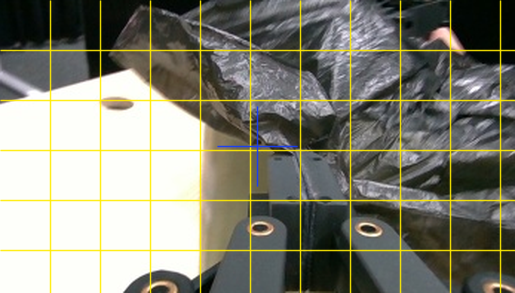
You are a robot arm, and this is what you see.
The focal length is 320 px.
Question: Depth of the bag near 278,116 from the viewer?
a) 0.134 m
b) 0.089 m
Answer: a) 0.134 m

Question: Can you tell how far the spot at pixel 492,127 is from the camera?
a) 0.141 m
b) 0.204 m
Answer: a) 0.141 m

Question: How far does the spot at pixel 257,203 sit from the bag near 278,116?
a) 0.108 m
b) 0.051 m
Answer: b) 0.051 m

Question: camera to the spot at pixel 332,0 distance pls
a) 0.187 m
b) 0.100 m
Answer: a) 0.187 m

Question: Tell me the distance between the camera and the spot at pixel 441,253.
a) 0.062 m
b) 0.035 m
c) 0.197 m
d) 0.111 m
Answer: d) 0.111 m

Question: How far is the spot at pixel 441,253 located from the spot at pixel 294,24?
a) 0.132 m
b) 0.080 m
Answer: a) 0.132 m

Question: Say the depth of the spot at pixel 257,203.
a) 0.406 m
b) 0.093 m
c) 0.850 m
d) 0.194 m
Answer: b) 0.093 m

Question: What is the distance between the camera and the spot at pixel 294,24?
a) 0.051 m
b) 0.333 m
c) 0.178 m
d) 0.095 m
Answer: c) 0.178 m

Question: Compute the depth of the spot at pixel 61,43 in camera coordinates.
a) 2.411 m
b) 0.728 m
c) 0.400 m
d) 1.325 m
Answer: a) 2.411 m

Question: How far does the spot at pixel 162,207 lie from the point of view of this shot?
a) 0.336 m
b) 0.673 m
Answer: a) 0.336 m

